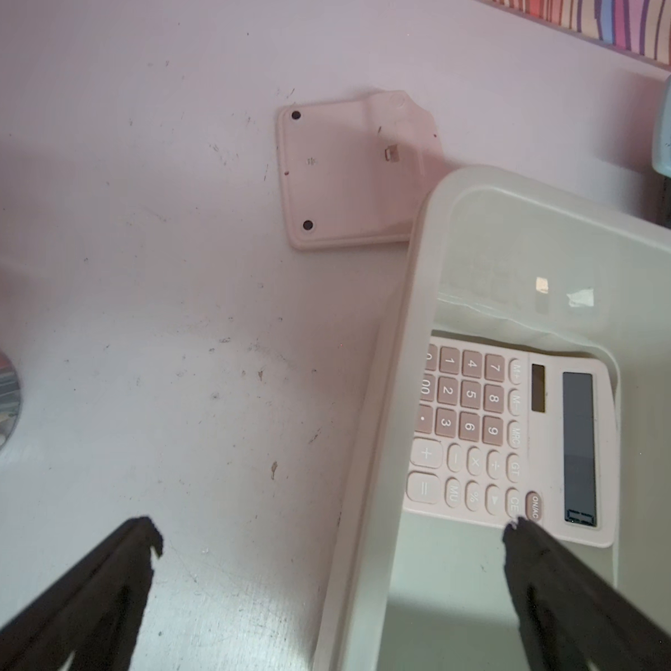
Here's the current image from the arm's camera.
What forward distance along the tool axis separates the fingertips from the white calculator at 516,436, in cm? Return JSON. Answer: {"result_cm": 14.2}
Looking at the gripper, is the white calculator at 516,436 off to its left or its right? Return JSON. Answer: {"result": "right"}
